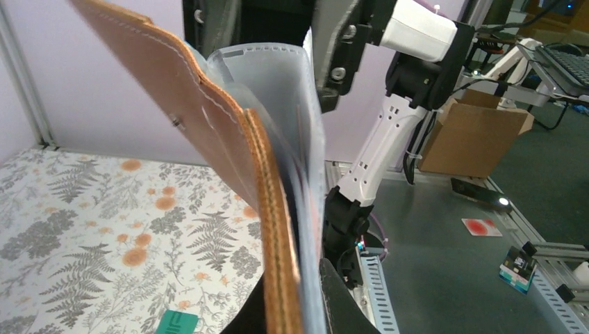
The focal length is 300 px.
estimated depth of the spot at (1,229) (inches)	22.1
the spot at (65,156) observed depth (inches)	29.6
estimated depth of the spot at (560,181) (inches)	95.0
the spot at (3,188) distance from viewpoint (inches)	25.2
the spot at (470,212) depth value (inches)	31.5
the spot at (1,131) depth (from camera) (inches)	27.0
the spot at (12,118) observed depth (inches)	28.1
distance between the spot at (12,118) and the spot at (3,188) (inches)	7.2
